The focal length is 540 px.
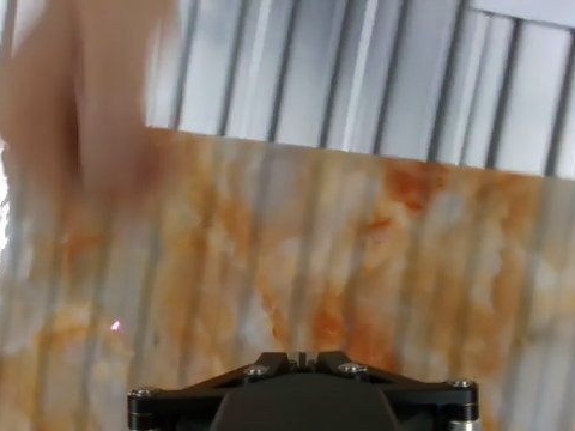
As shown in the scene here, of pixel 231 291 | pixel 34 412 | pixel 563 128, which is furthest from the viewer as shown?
pixel 34 412

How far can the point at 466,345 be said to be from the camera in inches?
14.85

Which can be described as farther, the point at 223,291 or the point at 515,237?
the point at 223,291

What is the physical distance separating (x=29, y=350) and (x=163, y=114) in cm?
22.1

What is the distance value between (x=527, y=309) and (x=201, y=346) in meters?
0.240

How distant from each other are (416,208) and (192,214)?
16.9cm

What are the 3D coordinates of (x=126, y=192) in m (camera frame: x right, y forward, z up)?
(-0.126, 0.430, 0.018)

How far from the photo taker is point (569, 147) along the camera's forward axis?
0.363 metres

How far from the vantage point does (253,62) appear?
411mm

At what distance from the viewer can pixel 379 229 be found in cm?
38.9

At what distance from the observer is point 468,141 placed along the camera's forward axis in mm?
377

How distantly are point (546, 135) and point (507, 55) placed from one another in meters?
0.062

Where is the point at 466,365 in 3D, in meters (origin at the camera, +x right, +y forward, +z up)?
(0.126, 0.377, -0.106)

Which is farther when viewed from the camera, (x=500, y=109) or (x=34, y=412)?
(x=34, y=412)

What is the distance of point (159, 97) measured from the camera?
1.398 feet

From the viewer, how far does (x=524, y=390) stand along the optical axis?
37.0 cm

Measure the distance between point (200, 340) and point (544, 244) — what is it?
0.853 feet

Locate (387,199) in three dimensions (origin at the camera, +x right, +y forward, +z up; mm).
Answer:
(72, 388, 12)

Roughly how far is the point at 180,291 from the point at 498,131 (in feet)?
0.862

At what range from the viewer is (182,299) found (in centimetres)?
42.1

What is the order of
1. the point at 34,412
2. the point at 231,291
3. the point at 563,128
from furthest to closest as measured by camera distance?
1. the point at 34,412
2. the point at 231,291
3. the point at 563,128

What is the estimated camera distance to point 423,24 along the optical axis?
15.12 inches

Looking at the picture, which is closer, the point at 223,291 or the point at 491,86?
the point at 491,86
